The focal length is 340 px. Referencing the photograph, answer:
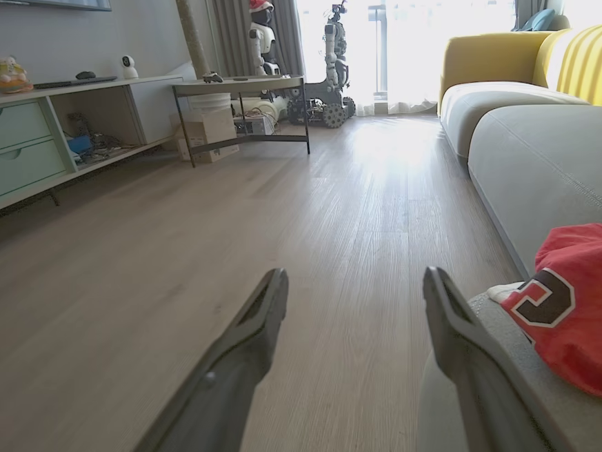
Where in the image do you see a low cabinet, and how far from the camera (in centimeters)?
[1,146], 144.4 centimeters

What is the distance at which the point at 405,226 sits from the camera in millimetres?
1227

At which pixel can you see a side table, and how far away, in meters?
(243, 89), 2.077 meters

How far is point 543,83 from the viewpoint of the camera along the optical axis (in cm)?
198.0

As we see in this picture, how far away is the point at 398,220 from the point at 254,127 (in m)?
1.925

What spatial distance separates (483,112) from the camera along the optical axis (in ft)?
4.735

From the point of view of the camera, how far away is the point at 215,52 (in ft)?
12.138

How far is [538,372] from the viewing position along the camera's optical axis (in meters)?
0.232

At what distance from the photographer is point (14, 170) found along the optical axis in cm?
149.6

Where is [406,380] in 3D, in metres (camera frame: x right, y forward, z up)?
(0.206, 0.648, -0.304)

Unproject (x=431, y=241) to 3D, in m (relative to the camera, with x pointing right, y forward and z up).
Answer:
(0.441, 1.109, -0.053)

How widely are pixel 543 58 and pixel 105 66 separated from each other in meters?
2.874

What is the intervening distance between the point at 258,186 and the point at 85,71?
1376 mm

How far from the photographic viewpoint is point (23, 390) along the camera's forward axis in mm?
786

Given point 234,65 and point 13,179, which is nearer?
point 13,179

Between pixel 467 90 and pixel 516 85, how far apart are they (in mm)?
270

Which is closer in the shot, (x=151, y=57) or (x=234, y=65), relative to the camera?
(x=151, y=57)

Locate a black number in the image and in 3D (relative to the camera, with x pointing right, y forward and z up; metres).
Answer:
[556, 299], at (0.183, 0.221, -0.054)

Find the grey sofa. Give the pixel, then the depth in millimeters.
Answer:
(601, 154), 619 millimeters

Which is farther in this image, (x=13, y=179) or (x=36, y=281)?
(x=13, y=179)

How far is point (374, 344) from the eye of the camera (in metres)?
0.745
